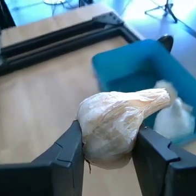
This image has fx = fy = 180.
- camera-nearest of the spot at <77, 33> and the spot at <156, 153>: The spot at <156, 153>.
- Distance (the whitish garlic bulb seen at <116, 128>, the spot at <158, 166>): 3 centimetres.
- distance between the spot at <171, 150> and the spot at <77, 33>: 42 centimetres.
- real distance the spot at <195, 47> to the spot at <148, 174>: 196 centimetres.
- measured depth of the whitish garlic bulb seen at <116, 128>: 9 centimetres.
